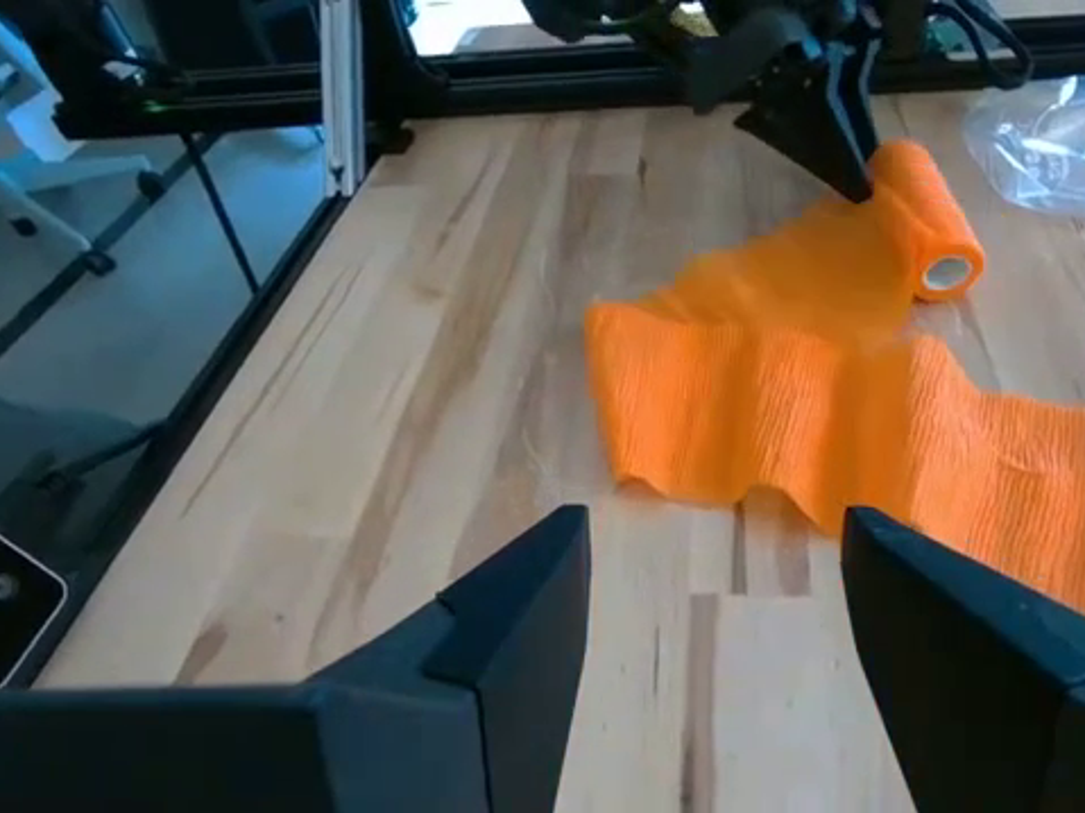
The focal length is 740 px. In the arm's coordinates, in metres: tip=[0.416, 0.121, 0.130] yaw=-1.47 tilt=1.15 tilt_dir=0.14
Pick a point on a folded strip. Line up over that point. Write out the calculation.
Folded strip: pixel (911, 456)
Where the gripper would land: below the image
Error right in the image ≈ 0.074 m
Error up in the image ≈ 0.113 m
Image right, in the arm's axes = (cos(yaw), sin(yaw)) = (cos(-1.47), sin(-1.47)) = (0.101, -0.995)
Image up, in the arm's axes = (-sin(yaw), cos(yaw)) = (0.995, 0.101)
Move = error right × image right + error up × image up = 0.074 × (0.101, -0.995) + 0.113 × (0.995, 0.101) = (0.120, -0.062) m
Goal = tip + move = (0.416, 0.121) + (0.120, -0.062) = (0.536, 0.059) m
Length of the move = √(0.120² + (-0.062)²) = 0.135 m
Lined up before the move (within 0.02 m)? 0.135 ≥ 0.02, so no
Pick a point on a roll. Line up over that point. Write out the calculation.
Roll: pixel (932, 225)
Where the gripper would land: below the image
Error right in the image ≈ 0.113 m
Error up in the image ≈ 0.245 m
Image right, in the arm's axes = (cos(yaw), sin(yaw)) = (cos(-1.47), sin(-1.47)) = (0.101, -0.995)
Image up, in the arm's axes = (-sin(yaw), cos(yaw)) = (0.995, 0.101)
Move = error right × image right + error up × image up = 0.113 × (0.101, -0.995) + 0.245 × (0.995, 0.101) = (0.255, -0.088) m
Goal = tip + move = (0.416, 0.121) + (0.255, -0.088) = (0.671, 0.033) m
Length of the move = √(0.255² + (-0.088)²) = 0.270 m
Lined up before the move (within 0.02 m)? 0.270 ≥ 0.02, so no
